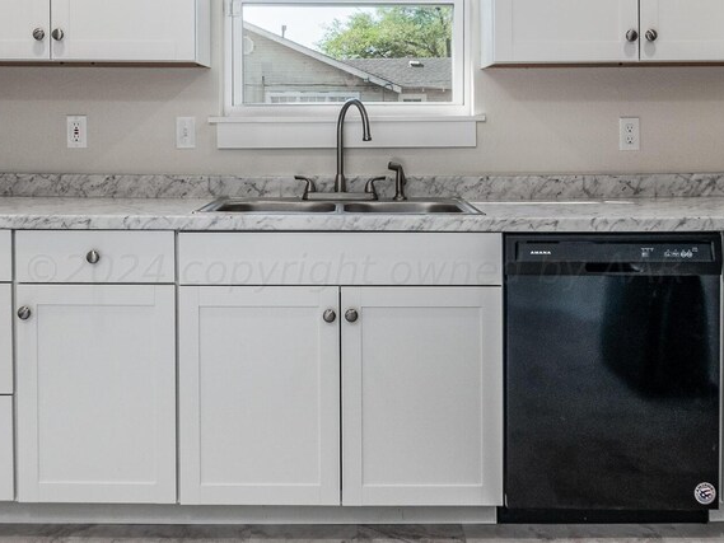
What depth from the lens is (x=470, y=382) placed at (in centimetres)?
244

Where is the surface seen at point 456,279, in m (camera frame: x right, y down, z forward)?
(0.23, 0.02, 2.40)

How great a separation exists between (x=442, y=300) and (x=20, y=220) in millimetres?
1025

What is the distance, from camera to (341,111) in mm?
2964

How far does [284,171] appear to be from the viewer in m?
3.10

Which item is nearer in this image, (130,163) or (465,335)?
(465,335)

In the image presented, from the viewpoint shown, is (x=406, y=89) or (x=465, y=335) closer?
(x=465, y=335)

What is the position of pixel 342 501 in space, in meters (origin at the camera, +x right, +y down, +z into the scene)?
(-0.05, 0.57, 2.47)

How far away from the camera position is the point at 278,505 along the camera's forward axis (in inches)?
99.3

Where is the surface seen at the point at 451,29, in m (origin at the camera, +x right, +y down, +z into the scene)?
(0.28, -0.75, 3.12)

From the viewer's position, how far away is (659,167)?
3.10 meters

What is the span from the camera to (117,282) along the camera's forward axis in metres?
2.41

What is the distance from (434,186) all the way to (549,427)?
3.06 feet

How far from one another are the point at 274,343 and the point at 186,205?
1.87 feet

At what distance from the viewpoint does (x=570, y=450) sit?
2424 mm

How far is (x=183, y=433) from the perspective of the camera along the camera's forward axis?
2454 millimetres

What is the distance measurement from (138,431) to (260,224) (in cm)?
60

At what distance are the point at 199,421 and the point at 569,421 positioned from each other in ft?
2.95

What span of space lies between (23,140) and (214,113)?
0.60m

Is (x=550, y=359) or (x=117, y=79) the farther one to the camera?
(x=117, y=79)

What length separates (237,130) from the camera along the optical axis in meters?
3.07
